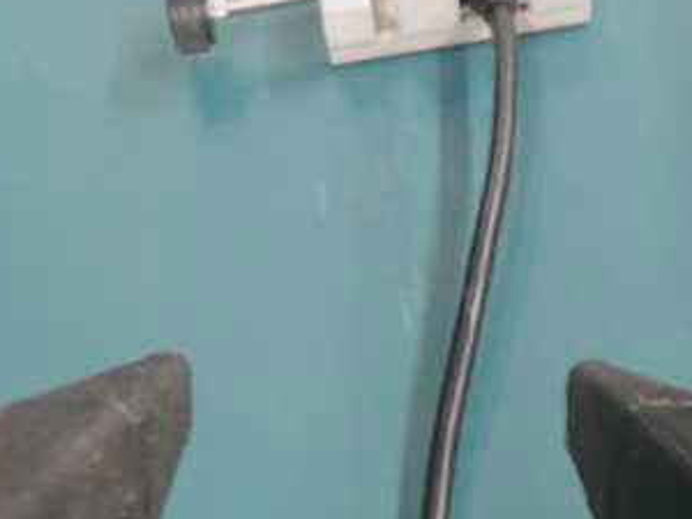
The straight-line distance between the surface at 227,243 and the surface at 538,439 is 8.2 cm.
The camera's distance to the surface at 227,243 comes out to 32.1 cm.
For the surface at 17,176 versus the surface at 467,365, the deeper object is the surface at 17,176.
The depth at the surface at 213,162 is 33.6 cm.
